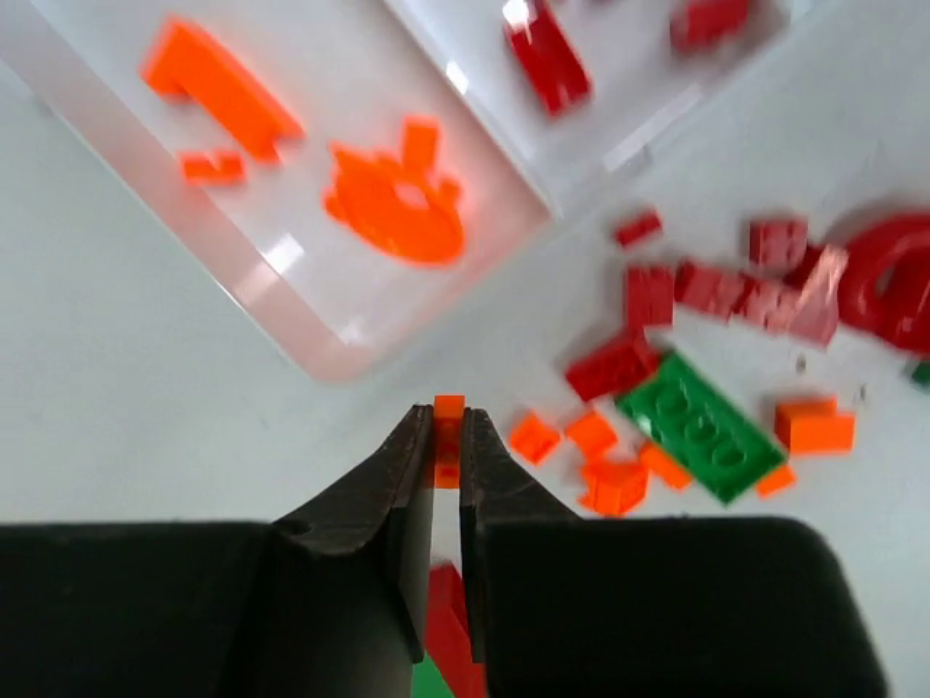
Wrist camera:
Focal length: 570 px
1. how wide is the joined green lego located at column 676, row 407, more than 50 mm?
no
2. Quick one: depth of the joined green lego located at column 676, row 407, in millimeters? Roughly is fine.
221
